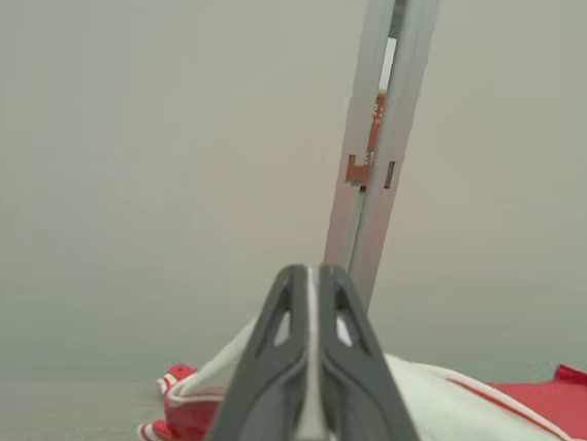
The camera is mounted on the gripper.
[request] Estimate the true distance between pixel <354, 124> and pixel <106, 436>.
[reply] 43.2 cm
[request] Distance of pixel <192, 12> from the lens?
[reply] 53.4 cm
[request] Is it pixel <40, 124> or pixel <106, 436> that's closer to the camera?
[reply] pixel <106, 436>
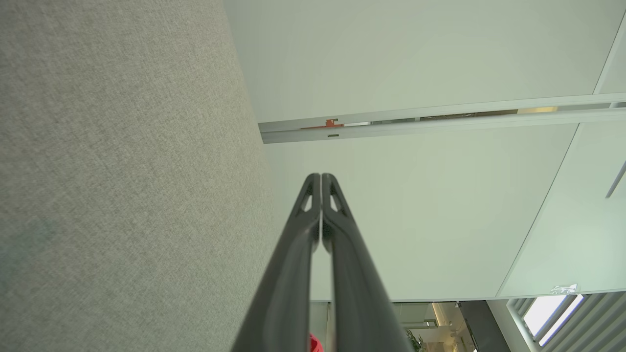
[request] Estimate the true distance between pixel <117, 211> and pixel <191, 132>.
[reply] 10.0 cm
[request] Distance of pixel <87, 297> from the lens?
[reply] 13.0 cm
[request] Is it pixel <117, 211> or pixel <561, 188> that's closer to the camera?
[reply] pixel <117, 211>
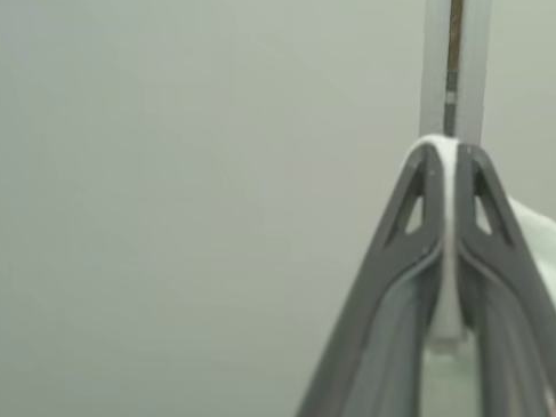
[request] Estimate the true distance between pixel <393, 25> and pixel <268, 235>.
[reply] 29.8 cm
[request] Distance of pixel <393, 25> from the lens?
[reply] 64.8 cm
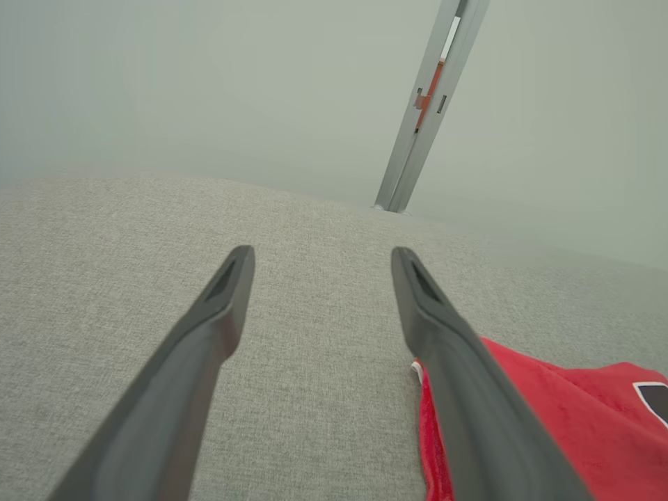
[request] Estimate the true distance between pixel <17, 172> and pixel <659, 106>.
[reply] 141.1 cm
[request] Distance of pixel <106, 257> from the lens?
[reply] 26.6 cm
